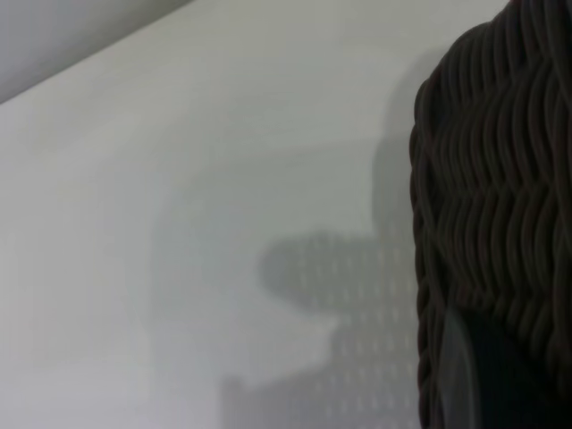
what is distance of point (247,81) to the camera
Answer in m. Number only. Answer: 0.272
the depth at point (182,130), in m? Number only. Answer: 0.272
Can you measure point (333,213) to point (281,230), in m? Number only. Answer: 0.026
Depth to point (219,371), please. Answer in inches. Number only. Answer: 9.7
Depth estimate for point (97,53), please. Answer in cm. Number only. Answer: 28.7
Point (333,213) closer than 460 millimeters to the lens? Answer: yes
